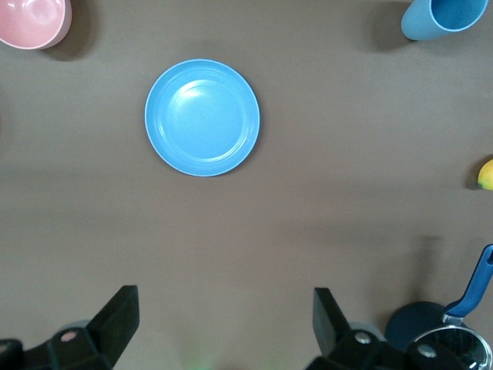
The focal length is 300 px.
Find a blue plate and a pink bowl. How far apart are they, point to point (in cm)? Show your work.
Blue plate: at (202, 115), depth ≈ 52.8 cm
Pink bowl: at (31, 23), depth ≈ 49.0 cm
Gap in the image plane ≈ 31.3 cm
Depth gap = 52.8 - 49.0 = 3.8 cm
Straight-line distance = sqrt(gap in the image plane^2 + depth gap^2) = sqrt(31.3^2 + 3.8^2) = 31.5 cm
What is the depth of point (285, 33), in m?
0.501
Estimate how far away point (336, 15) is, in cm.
49.4
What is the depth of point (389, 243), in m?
0.588
